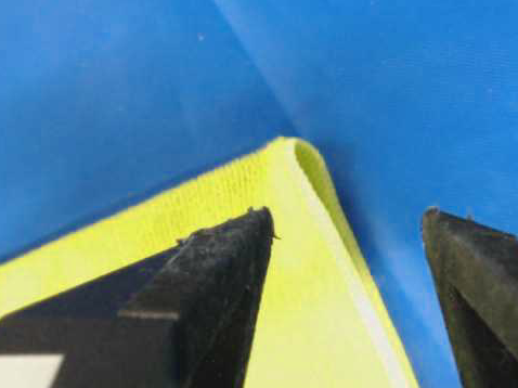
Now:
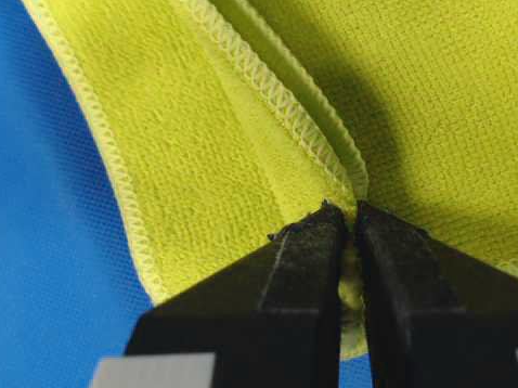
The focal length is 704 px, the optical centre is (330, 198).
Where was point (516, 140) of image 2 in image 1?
out of view
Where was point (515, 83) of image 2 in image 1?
out of view
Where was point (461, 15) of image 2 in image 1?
out of view
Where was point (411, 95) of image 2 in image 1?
out of view
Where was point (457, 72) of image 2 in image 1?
out of view
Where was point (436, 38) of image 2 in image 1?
out of view
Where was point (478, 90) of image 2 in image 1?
out of view
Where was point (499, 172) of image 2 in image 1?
out of view
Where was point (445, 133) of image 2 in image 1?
out of view
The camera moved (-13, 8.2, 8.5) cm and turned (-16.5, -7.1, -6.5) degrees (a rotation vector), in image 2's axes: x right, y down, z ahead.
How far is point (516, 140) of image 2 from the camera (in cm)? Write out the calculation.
In image 1: out of view, so can't triangulate
Depth by eye: about 16.9 cm
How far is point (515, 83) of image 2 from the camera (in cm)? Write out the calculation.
In image 1: out of view, so can't triangulate
Depth by eye: about 16.9 cm
